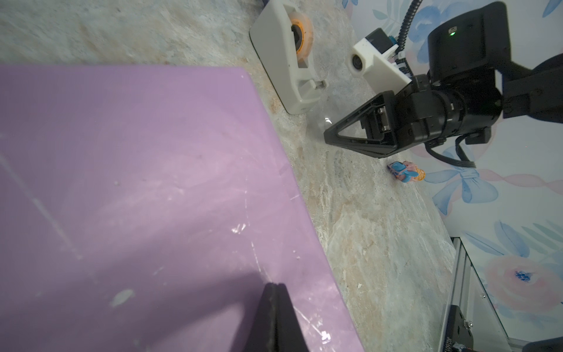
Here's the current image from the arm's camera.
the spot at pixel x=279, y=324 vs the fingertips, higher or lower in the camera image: lower
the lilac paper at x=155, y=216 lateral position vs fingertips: 1.7 inches left
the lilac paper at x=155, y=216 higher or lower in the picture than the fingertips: higher
